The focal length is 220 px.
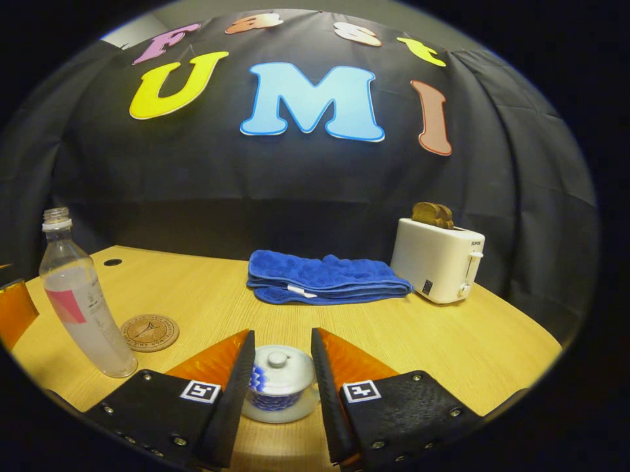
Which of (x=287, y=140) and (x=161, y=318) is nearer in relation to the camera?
(x=161, y=318)

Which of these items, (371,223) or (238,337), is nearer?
(238,337)

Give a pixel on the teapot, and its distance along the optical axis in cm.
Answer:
(276, 393), 9.1 cm

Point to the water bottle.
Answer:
(83, 308)

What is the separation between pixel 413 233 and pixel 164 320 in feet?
1.76

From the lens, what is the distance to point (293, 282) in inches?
15.58

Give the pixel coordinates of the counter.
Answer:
(453,341)

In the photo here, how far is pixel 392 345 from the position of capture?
24.8 cm

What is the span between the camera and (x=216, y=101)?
0.44 meters

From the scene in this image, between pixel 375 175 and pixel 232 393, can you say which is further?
pixel 375 175

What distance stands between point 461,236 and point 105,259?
0.90 meters

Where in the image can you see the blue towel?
[322, 278]

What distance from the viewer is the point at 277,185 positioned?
20.59 inches

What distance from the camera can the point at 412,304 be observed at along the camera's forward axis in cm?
37.7

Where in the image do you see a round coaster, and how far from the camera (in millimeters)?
(149, 332), 184 millimeters

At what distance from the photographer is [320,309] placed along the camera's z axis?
34.9 centimetres

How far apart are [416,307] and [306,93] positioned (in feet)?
2.17

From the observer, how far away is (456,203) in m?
0.59

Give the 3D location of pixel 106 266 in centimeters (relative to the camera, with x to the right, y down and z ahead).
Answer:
(-55.6, 9.1, 35.0)

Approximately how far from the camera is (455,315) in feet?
1.03

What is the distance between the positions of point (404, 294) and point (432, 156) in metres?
0.48

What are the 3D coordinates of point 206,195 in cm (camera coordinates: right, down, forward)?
(-29.2, -12.8, 50.7)
